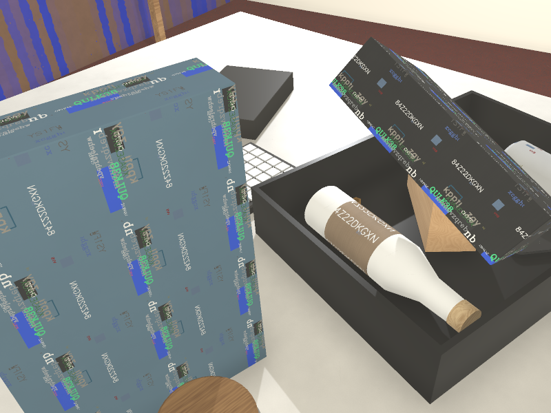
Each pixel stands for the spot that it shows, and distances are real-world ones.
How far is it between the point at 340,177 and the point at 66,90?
652 mm

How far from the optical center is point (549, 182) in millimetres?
630

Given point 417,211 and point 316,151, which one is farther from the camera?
point 316,151

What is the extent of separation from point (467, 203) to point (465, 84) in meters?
0.62

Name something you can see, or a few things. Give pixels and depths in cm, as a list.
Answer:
- bottle [385,255]: 55.0 cm
- box [445,152]: 44.2 cm

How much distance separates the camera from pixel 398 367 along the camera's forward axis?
0.50m

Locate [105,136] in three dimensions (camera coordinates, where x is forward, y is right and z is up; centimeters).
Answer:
(30.7, -10.1, 4.2)

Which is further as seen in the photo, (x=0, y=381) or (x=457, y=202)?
(x=0, y=381)

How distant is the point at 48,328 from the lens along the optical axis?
1.163ft

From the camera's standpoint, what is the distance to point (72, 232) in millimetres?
327

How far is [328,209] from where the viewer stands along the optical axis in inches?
24.20

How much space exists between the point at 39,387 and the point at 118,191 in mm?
165

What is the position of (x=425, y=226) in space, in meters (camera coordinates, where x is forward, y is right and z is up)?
(0.617, 0.179, -0.023)

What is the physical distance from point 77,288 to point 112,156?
0.10m

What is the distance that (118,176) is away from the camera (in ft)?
1.07

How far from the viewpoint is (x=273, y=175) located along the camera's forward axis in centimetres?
74.7

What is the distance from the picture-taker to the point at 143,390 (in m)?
0.44

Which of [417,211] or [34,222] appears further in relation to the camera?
[417,211]
